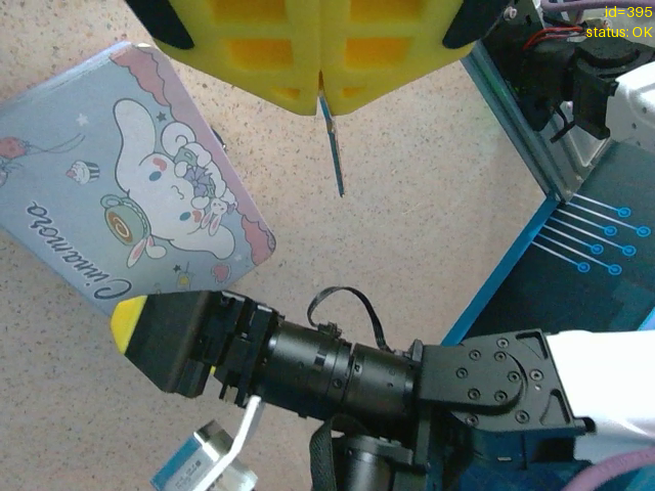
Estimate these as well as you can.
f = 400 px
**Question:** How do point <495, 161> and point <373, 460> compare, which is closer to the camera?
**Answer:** point <373, 460>

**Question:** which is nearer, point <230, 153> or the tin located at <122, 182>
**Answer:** tin located at <122, 182>

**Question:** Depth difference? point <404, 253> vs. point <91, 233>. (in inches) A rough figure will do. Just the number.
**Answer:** 11

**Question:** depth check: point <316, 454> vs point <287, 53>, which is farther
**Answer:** point <316, 454>

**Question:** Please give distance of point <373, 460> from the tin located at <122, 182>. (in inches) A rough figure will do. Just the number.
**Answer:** 9

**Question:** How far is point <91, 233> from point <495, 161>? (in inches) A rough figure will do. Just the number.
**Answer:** 20

